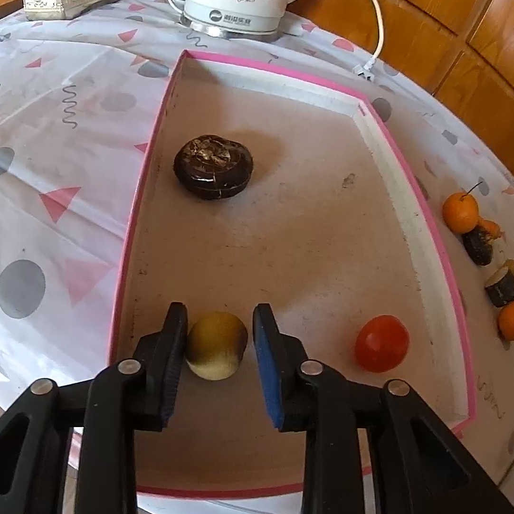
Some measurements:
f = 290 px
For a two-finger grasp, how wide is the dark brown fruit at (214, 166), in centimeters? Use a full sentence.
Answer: The width across the dark brown fruit at (214, 166) works out to 4.4 cm.
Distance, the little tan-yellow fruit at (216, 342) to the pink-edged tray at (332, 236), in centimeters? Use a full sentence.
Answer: The pink-edged tray at (332, 236) lies at a distance from the little tan-yellow fruit at (216, 342) of about 11.1 cm.
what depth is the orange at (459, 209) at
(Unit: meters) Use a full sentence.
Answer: The camera is separated from the orange at (459, 209) by 0.204 m.
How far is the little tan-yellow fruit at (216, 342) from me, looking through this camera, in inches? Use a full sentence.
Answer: From where the picture was taken, the little tan-yellow fruit at (216, 342) is about 3.9 in away.
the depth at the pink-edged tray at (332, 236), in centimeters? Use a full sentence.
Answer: Seen from the camera, the pink-edged tray at (332, 236) lies at a depth of 17.4 cm.
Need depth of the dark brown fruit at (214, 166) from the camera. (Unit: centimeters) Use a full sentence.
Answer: The dark brown fruit at (214, 166) appears at a camera distance of 15.5 cm.
